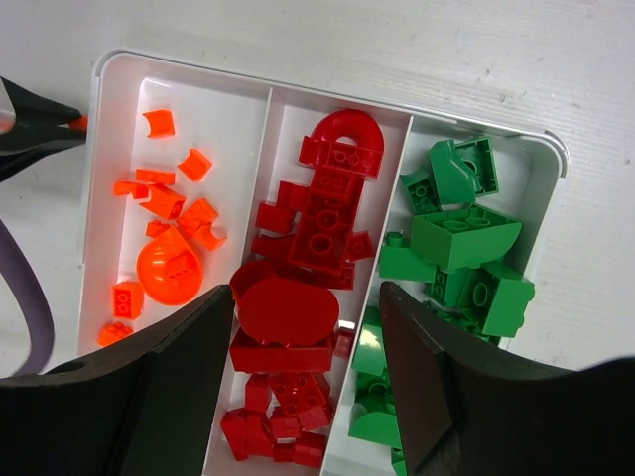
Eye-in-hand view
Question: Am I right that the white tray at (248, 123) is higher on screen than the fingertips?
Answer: Yes.

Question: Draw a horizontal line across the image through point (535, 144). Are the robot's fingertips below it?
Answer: Yes.

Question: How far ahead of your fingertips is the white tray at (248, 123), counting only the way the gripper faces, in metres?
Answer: Depth-wise, along the approach, the white tray at (248, 123) lies in front of the fingers by 0.142 metres.

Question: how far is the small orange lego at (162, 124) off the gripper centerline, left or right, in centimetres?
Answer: Measured sideways from the fingers, the position of the small orange lego at (162, 124) is 9.9 centimetres to the left.

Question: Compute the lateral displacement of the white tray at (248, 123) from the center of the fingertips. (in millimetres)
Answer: The left/right displacement of the white tray at (248, 123) relative to the tool tip is 40 millimetres to the left.

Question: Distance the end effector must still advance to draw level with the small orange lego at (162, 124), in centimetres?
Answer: Looking down the gripper's axis, the fingertips are behind the small orange lego at (162, 124) by 14.5 centimetres.

